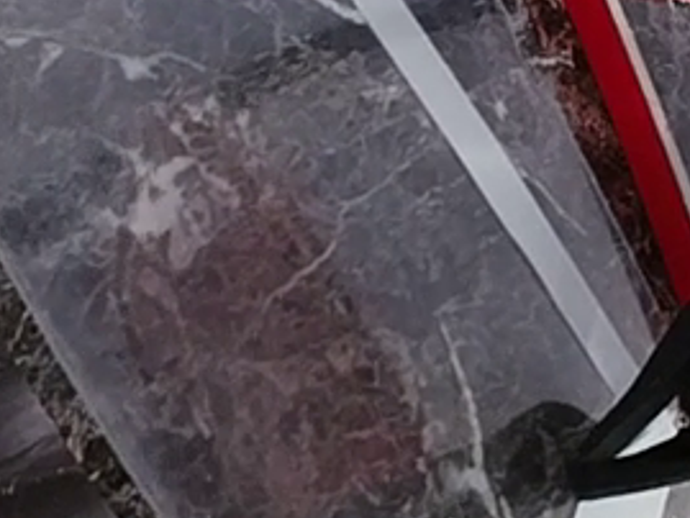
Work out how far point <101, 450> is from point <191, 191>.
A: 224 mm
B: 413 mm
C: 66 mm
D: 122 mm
C
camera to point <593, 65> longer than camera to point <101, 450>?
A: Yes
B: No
A
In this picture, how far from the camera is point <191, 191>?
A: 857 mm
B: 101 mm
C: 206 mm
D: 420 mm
C
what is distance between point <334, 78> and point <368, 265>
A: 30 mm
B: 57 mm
B
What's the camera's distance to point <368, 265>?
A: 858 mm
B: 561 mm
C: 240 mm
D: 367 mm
C
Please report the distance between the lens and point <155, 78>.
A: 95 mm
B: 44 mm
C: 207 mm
C
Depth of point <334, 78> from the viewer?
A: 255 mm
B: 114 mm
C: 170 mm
A
